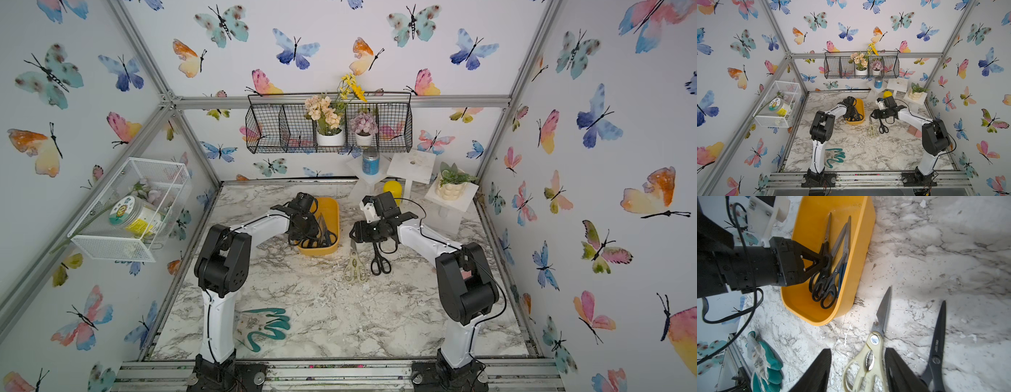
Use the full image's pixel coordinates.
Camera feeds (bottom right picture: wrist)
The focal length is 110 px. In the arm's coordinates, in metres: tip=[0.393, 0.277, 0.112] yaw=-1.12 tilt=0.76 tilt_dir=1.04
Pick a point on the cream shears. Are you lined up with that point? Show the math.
Cream shears: pixel (874, 340)
Where the gripper would land if it went straight down: (883, 334)
Offset right in the image ≈ -0.013 m
Offset up in the image ≈ -0.009 m
Image right, in the arm's axes = (cos(yaw), sin(yaw)) = (cos(-1.12), sin(-1.12)) = (0.436, -0.900)
Image up, in the arm's axes = (-sin(yaw), cos(yaw)) = (0.900, 0.436)
Move = offset right · image right + offset up · image up = -0.013 · (0.436, -0.900) + (-0.009) · (0.900, 0.436) = (-0.014, 0.008) m
Target = tip + move = (0.393, 0.277) + (-0.014, 0.008) = (0.379, 0.285) m
Distance to move = √((-0.014)² + 0.008²) = 0.016 m
Lined up (within 0.02 m)? 0.016 < 0.02, so yes
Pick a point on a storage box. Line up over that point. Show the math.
Storage box: pixel (798, 297)
Where the gripper would land if it went straight down: (883, 334)
Offset right in the image ≈ -0.166 m
Offset up in the image ≈ 0.060 m
Image right, in the arm's axes = (cos(yaw), sin(yaw)) = (cos(-1.12), sin(-1.12)) = (0.436, -0.900)
Image up, in the arm's axes = (-sin(yaw), cos(yaw)) = (0.900, 0.436)
Move = offset right · image right + offset up · image up = -0.166 · (0.436, -0.900) + 0.060 · (0.900, 0.436) = (-0.018, 0.176) m
Target = tip + move = (0.393, 0.277) + (-0.018, 0.176) = (0.375, 0.453) m
Distance to move = √((-0.018)² + 0.176²) = 0.177 m
Lined up before the move (within 0.02 m)? 0.177 ≥ 0.02, so no
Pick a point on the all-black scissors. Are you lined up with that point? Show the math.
All-black scissors: pixel (938, 340)
Where the gripper would land if it went straight down: (883, 334)
Offset right in the image ≈ 0.075 m
Offset up in the image ≈ 0.001 m
Image right, in the arm's axes = (cos(yaw), sin(yaw)) = (cos(-1.12), sin(-1.12)) = (0.436, -0.900)
Image up, in the arm's axes = (-sin(yaw), cos(yaw)) = (0.900, 0.436)
Move = offset right · image right + offset up · image up = 0.075 · (0.436, -0.900) + 0.001 · (0.900, 0.436) = (0.034, -0.067) m
Target = tip + move = (0.393, 0.277) + (0.034, -0.067) = (0.427, 0.210) m
Distance to move = √(0.034² + (-0.067)²) = 0.075 m
Lined up (within 0.02 m)? 0.075 ≥ 0.02, so no
